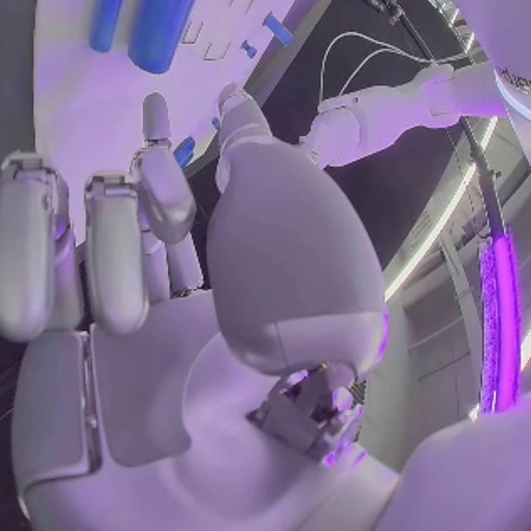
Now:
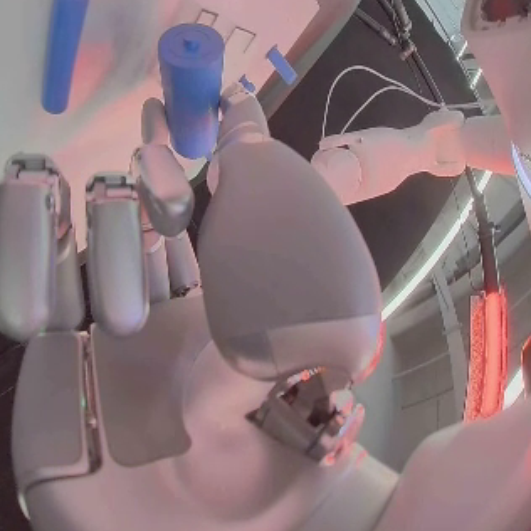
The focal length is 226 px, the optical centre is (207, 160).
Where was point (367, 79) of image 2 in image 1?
[359, 44]
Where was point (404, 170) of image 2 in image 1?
[400, 125]
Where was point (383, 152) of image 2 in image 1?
[379, 106]
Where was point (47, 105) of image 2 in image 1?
[96, 43]
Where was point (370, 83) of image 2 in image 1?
[363, 47]
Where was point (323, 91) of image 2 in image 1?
[318, 58]
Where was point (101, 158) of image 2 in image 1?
[127, 113]
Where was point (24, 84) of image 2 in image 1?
[74, 28]
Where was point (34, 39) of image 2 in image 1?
out of view
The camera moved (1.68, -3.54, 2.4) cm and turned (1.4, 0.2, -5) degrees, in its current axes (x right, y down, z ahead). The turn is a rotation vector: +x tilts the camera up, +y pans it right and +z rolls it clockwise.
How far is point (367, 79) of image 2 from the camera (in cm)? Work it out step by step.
In image 1: (359, 44)
Lens distortion: too large to triangulate
Depth by eye ≈ 63.3 cm
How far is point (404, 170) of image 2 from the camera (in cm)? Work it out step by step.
In image 1: (400, 125)
Lens distortion: too large to triangulate
Depth by eye ≈ 35.1 cm
